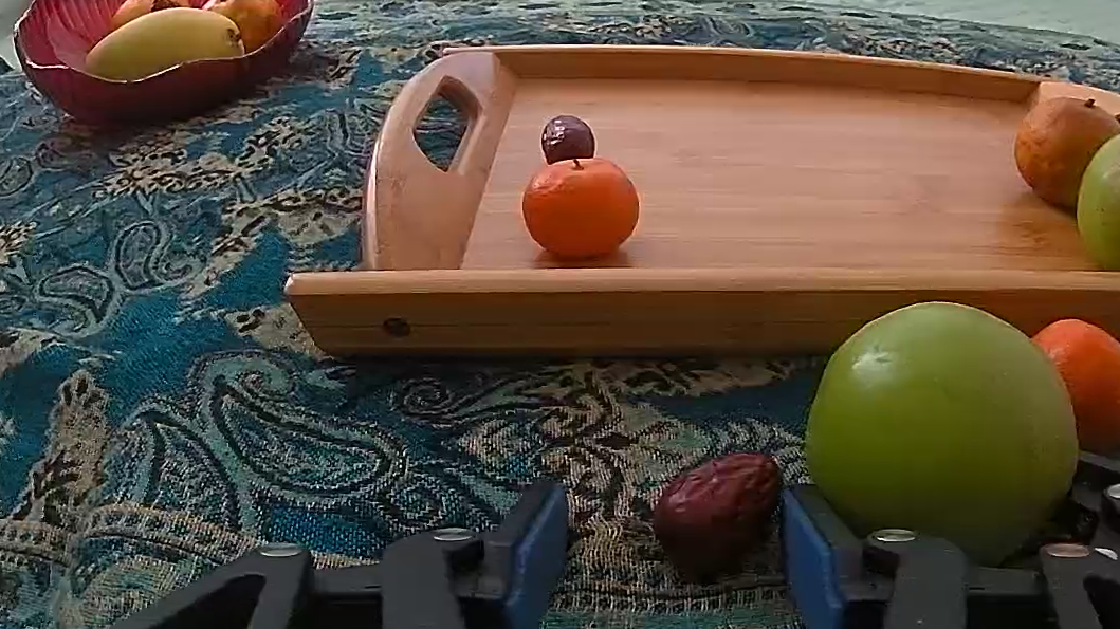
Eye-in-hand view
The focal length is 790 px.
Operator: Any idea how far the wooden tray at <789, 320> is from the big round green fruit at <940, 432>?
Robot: The actual distance between the wooden tray at <789, 320> and the big round green fruit at <940, 432> is close to 8 centimeters.
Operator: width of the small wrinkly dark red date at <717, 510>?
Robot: Width-wise, the small wrinkly dark red date at <717, 510> comes in at 3 centimeters.
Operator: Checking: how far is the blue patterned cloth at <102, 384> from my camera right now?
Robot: The range from the camera to the blue patterned cloth at <102, 384> is 18 centimeters.
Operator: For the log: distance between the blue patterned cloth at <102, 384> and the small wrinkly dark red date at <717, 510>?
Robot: The segment joining the blue patterned cloth at <102, 384> and the small wrinkly dark red date at <717, 510> has a length of 18 centimeters.
